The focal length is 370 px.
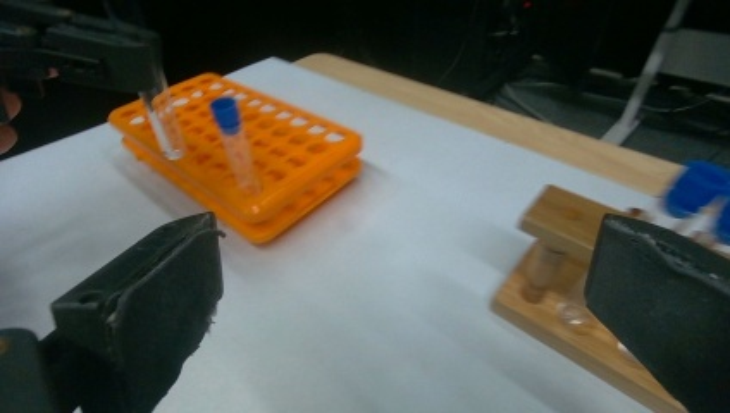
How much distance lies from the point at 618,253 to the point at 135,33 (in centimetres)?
21.3

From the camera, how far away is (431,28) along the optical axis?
4.666 ft

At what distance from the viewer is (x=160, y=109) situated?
0.635 feet

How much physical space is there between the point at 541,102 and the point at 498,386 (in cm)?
178.8

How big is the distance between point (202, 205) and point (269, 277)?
0.319 ft

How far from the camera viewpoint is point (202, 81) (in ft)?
1.39

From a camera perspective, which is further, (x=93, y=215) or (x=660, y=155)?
(x=660, y=155)

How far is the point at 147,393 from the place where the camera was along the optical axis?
0.06 m

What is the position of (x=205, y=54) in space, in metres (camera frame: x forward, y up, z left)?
(1.170, 0.481, 0.497)

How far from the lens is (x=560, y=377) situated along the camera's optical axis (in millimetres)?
208

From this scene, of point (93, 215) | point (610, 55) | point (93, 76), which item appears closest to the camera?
point (93, 76)

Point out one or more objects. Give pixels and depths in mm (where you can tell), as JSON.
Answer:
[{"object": "wooden rack", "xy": [569, 284]}, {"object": "held tube", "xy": [164, 121], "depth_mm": 198}, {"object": "orange rack", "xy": [284, 162], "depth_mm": 293}]

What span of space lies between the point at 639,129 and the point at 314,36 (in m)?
1.36

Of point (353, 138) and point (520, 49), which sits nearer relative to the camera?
point (353, 138)

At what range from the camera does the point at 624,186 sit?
1.065 feet

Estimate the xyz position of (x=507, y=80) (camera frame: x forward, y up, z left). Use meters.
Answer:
(1.842, 0.629, -0.710)

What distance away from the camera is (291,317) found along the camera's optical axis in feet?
0.81

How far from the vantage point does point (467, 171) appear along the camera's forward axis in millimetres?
352
